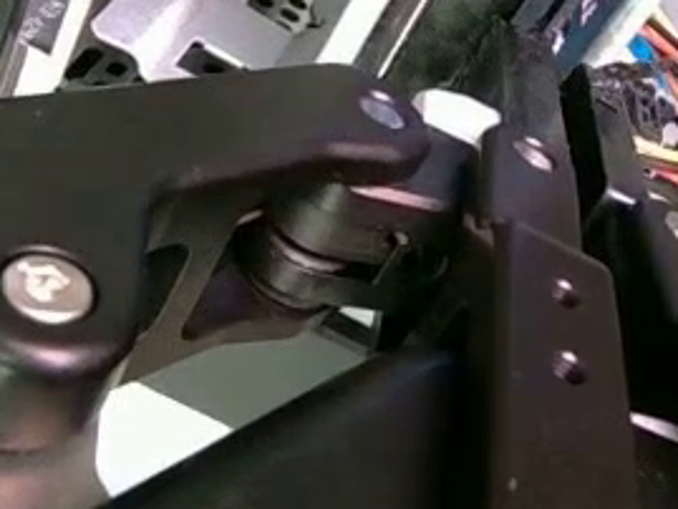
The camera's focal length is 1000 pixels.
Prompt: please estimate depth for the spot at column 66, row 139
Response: 8.9 centimeters

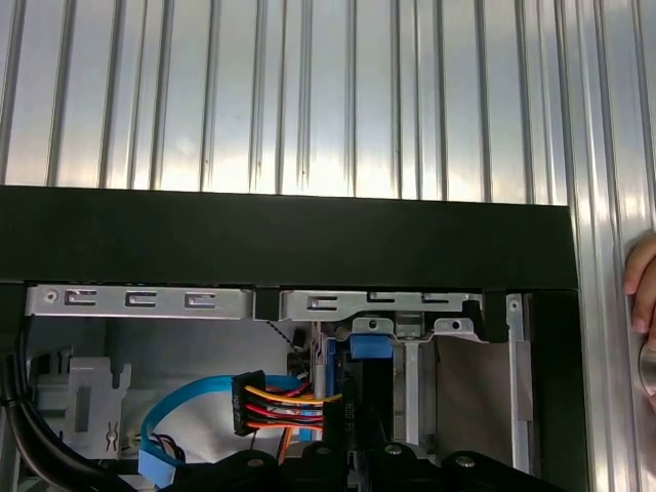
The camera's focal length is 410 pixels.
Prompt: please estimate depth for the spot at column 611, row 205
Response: 35.9 centimeters

